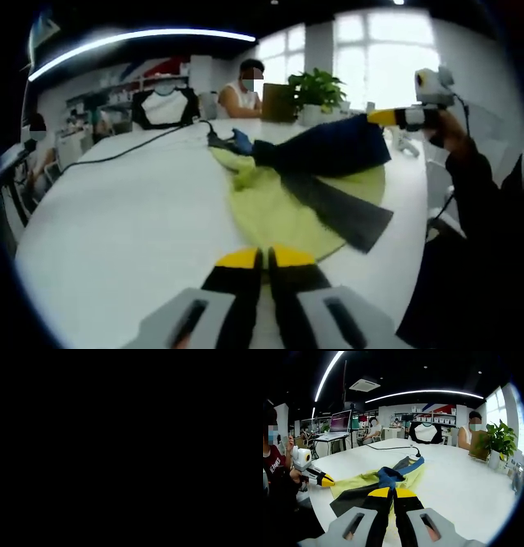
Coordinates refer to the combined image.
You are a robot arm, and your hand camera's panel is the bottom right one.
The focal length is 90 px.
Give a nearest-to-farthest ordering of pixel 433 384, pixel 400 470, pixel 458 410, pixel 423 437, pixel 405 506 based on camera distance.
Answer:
pixel 405 506
pixel 400 470
pixel 423 437
pixel 433 384
pixel 458 410

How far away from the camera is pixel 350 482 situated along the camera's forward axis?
271 mm

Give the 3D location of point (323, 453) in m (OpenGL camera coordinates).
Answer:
(-1.490, -0.106, -1.420)

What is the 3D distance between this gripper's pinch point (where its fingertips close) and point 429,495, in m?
0.169

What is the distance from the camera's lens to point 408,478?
30.4cm

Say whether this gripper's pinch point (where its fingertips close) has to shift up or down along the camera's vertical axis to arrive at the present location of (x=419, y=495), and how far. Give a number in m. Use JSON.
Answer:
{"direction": "down", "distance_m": 0.088}

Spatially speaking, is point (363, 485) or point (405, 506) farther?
point (363, 485)

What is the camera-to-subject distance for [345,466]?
398 mm

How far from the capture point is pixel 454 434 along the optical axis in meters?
1.261

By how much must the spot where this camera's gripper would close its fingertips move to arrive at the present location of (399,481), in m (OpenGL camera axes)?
(0.012, -0.054, -0.150)

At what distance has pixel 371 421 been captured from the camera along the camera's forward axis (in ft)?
8.261

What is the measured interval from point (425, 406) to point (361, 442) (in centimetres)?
451.8

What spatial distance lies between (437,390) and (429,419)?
6.762 feet

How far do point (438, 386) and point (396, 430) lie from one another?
2.801 meters

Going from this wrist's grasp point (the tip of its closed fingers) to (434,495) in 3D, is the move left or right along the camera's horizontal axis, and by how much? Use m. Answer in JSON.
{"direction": "right", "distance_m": 0.121}

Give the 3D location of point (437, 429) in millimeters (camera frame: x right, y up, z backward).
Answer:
(599, 257, -1023)

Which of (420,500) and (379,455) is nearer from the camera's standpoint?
(420,500)

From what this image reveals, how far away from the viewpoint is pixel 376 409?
6.490 meters

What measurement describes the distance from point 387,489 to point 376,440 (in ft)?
8.048

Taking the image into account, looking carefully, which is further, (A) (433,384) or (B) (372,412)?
(B) (372,412)

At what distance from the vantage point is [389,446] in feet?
2.587

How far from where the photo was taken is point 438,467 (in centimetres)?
39.7

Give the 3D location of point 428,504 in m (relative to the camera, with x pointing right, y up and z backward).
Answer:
(0.100, -0.157, -0.187)

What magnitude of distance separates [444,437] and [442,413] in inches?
101.31

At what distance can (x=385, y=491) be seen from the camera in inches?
3.61

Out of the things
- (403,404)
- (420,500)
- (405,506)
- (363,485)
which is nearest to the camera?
(405,506)

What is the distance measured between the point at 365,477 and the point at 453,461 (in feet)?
1.723
